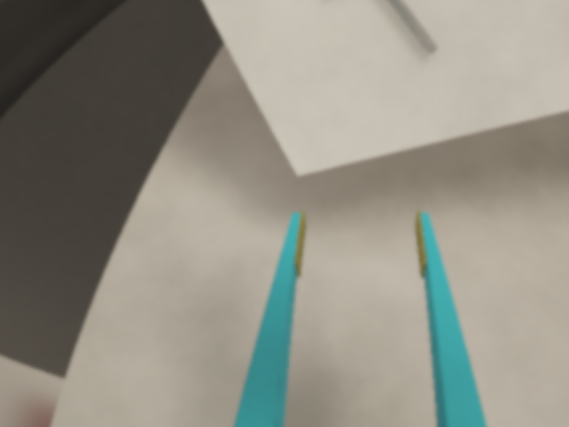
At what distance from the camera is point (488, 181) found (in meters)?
0.401

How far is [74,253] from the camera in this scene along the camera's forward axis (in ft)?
6.561

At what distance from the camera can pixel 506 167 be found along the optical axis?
0.416 meters

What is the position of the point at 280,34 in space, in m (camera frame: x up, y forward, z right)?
(0.065, 0.148, -0.003)

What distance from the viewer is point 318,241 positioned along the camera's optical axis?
1.145 ft

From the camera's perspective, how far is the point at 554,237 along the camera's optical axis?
1.147 ft

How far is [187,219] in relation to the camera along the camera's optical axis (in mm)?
361

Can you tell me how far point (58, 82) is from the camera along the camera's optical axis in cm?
124.6

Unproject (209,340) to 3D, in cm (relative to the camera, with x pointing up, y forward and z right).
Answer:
(-8.8, 28.8, -5.4)

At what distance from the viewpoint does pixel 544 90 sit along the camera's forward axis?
145 mm

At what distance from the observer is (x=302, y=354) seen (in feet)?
0.927
